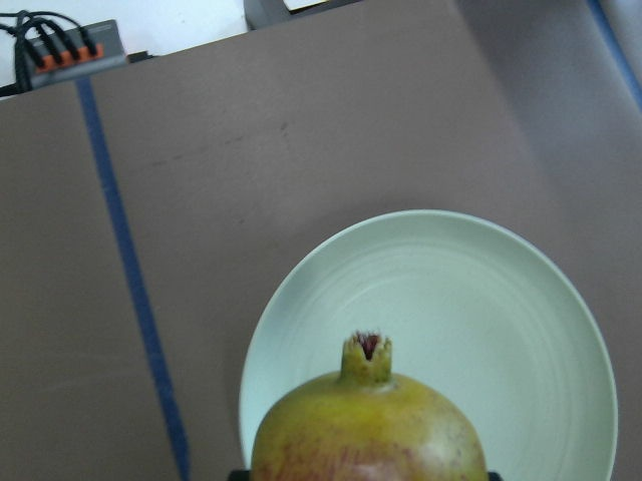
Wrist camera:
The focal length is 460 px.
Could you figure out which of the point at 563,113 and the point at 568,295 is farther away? The point at 563,113
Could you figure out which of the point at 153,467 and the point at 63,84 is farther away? The point at 63,84
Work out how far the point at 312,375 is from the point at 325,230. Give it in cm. 9.4 centimetres
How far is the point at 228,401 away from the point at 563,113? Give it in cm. 31.8 centimetres
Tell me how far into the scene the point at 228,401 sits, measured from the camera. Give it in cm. 28.6 centimetres
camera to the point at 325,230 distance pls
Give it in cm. 31.5 centimetres
